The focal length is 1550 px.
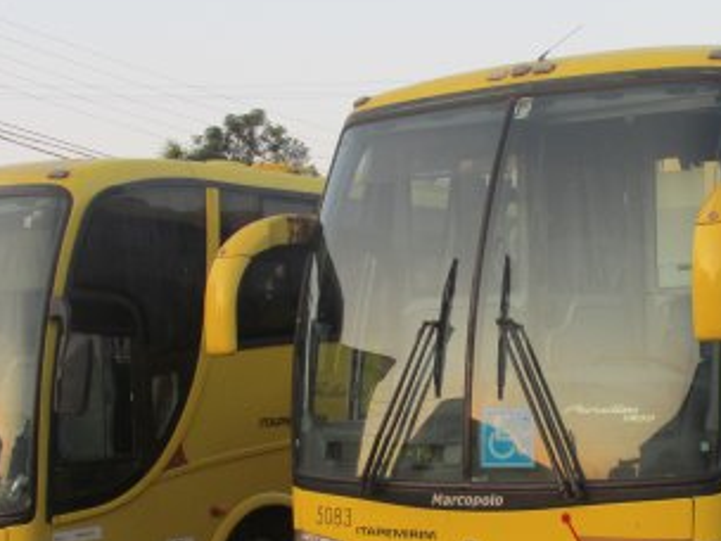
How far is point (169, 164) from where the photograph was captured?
35.6 ft

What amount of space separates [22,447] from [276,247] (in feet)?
6.56

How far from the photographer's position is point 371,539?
7859mm

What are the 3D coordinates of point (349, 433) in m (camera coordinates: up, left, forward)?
(-0.85, 0.06, 8.04)

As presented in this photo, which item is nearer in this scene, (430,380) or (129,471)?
(430,380)

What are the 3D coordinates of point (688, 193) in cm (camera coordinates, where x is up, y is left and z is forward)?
(38, -161, 751)

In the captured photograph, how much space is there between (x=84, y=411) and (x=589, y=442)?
370 cm

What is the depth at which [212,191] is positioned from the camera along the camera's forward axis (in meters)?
11.1

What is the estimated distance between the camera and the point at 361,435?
7976mm

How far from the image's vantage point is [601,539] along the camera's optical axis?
7213 millimetres

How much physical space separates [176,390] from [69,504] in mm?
1212

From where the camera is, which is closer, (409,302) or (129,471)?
(409,302)

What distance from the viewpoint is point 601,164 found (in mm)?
7760

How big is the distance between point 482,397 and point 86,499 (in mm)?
3225

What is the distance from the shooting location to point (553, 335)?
7.51m

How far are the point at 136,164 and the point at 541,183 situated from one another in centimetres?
360

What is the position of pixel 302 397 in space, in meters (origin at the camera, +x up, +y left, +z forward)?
(-0.69, 0.31, 8.36)

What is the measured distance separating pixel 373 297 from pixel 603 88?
161 cm

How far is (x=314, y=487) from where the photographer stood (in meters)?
8.20

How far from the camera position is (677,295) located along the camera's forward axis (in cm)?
734

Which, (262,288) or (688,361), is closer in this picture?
(688,361)
